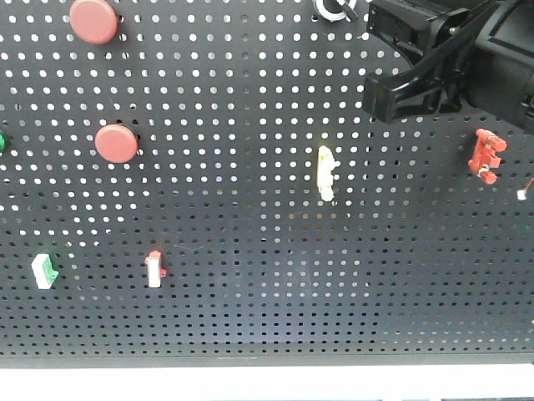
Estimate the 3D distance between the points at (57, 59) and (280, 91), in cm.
21.1
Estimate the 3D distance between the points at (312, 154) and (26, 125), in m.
0.289
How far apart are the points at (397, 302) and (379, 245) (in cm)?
9.1
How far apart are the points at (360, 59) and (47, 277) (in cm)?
41.5
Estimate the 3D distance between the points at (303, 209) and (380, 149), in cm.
10.5
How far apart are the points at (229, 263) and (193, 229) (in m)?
0.061
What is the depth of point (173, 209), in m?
0.453
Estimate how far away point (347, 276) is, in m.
0.497
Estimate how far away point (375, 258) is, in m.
0.486
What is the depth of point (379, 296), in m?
0.511
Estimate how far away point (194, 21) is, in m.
0.371
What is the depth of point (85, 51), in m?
0.380
